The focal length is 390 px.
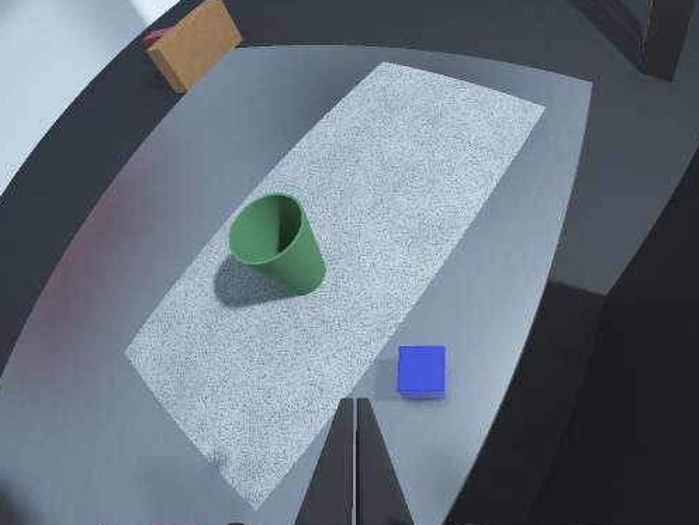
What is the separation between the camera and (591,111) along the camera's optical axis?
140.2cm

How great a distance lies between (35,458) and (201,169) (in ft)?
2.03

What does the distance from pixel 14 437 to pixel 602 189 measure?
1.84 m

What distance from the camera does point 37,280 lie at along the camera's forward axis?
1.95 m

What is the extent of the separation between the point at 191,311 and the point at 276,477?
260 mm

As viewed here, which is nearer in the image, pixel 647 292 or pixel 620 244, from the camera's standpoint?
pixel 647 292

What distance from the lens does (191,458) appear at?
1.356 ft

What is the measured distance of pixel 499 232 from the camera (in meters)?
0.45

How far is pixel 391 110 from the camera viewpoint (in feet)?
1.98

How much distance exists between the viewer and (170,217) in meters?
0.63

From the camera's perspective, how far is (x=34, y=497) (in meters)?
0.44

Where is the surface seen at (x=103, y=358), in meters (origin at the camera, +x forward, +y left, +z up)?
(0.529, 0.396, -0.147)

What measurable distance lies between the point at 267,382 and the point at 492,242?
0.31 m

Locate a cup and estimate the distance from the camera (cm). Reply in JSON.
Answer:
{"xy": [273, 235], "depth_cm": 47.2}

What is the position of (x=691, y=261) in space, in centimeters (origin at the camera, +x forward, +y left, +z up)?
(44.2, -52.7, 1.2)

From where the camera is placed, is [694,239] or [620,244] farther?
[620,244]

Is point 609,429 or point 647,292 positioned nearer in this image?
point 609,429

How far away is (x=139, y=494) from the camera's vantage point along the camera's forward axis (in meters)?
0.40

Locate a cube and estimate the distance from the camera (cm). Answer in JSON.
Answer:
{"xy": [422, 372], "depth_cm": 35.2}
